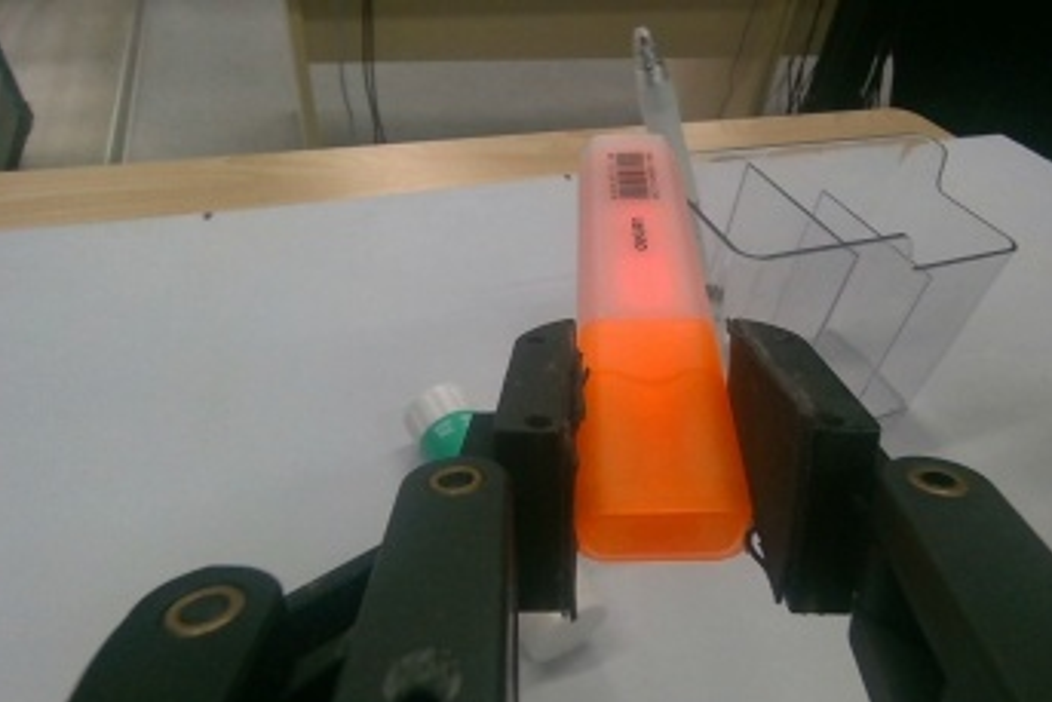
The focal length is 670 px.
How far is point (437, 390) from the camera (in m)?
0.24
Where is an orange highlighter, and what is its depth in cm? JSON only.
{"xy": [660, 470], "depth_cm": 8.3}
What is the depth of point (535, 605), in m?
0.08
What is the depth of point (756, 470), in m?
0.08
